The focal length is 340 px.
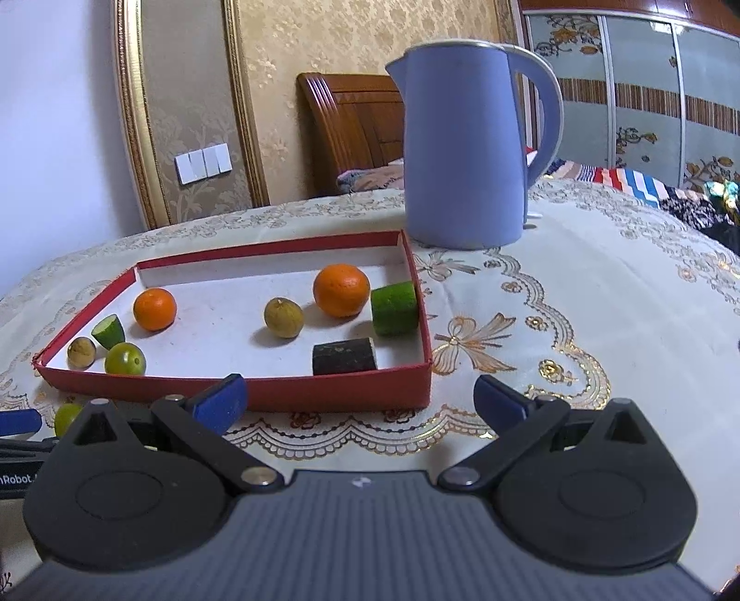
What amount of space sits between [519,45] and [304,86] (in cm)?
233.7

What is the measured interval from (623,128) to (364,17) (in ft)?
8.806

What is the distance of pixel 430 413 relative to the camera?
7.03 inches

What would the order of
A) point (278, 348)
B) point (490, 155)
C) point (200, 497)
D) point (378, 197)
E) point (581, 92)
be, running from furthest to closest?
point (581, 92), point (378, 197), point (490, 155), point (278, 348), point (200, 497)

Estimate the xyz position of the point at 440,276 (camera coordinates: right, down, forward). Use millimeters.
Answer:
(72, -14, 309)

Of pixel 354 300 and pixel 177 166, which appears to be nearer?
pixel 354 300

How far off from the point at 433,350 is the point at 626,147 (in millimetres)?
3518

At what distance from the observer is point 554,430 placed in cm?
7.1

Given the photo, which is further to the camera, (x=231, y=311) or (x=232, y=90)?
(x=232, y=90)

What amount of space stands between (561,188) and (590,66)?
3114mm

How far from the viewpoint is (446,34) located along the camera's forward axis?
1600mm

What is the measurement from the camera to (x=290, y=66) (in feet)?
3.454

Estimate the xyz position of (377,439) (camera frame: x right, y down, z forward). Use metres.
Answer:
(0.008, 0.076, 0.167)

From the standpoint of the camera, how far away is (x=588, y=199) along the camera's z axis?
0.496m

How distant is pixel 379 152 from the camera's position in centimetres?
130.8

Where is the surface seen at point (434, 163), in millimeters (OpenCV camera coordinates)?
(78, -138, 346)

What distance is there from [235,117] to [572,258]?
1028mm

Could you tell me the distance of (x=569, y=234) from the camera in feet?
1.219

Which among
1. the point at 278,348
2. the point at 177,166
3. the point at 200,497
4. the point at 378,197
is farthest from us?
the point at 177,166

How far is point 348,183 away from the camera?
1141 mm

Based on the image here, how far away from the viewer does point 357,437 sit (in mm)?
170

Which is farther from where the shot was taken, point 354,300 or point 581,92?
point 581,92

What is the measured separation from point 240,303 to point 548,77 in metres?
0.418
